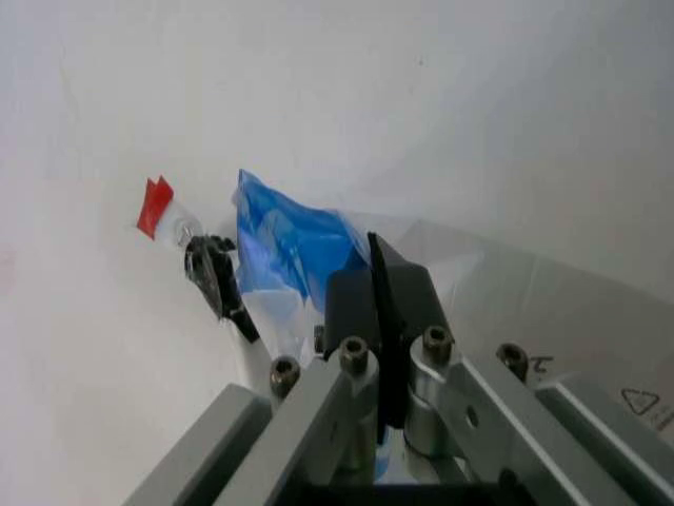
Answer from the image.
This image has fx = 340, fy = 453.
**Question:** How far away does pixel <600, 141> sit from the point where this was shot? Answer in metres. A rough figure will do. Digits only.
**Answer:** 0.29

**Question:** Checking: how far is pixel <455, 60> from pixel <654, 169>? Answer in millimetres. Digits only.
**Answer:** 177

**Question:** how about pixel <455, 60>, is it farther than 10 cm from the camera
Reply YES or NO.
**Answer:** YES

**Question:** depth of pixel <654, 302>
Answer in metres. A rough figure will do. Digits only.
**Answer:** 0.30

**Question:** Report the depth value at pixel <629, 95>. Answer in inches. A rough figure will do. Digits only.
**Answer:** 11

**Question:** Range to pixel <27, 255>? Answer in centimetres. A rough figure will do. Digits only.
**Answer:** 45

